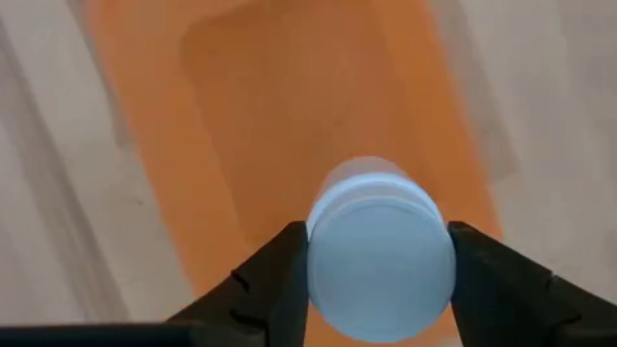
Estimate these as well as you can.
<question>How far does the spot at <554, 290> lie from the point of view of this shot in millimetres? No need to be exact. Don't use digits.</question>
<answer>sixty-six millimetres</answer>
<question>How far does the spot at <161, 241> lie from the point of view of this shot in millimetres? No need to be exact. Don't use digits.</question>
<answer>two hundred thirty-six millimetres</answer>
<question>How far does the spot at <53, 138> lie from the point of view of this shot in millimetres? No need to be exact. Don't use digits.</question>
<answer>two hundred thirty-five millimetres</answer>
